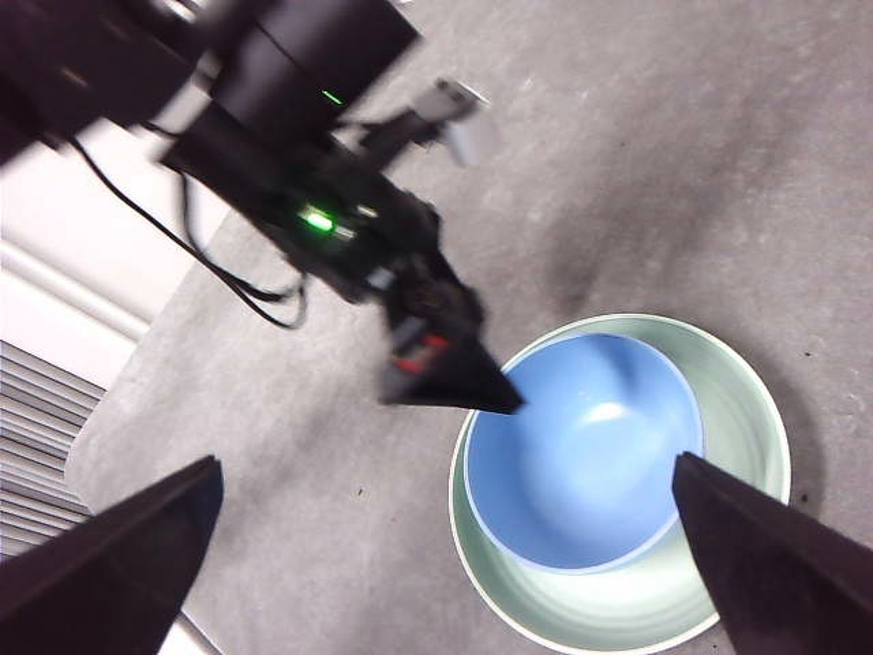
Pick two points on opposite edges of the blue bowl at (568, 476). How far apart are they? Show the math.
True size ~ 13.4 cm
Edge pixels: (537, 567), (625, 338)
Size in pixels = sqrt((625 - 537)**2 + (567 - 338)**2) = 245 px
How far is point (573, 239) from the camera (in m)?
0.49
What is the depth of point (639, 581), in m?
0.34
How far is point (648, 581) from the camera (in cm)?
33.3
